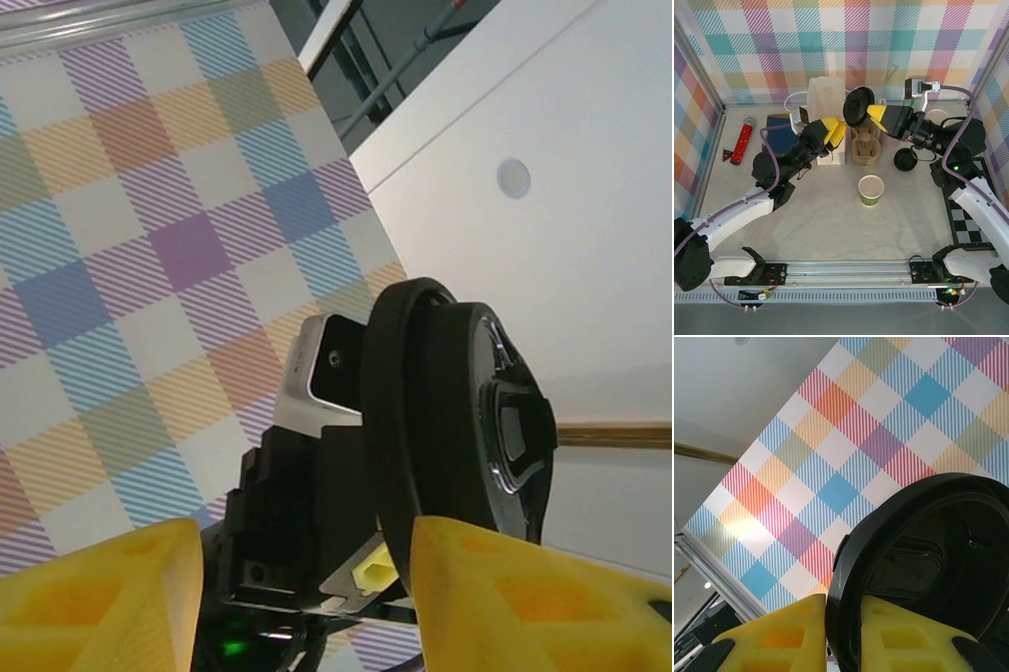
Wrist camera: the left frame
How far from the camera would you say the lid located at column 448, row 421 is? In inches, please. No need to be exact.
5in from the camera.

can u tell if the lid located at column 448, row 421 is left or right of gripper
The lid located at column 448, row 421? right.

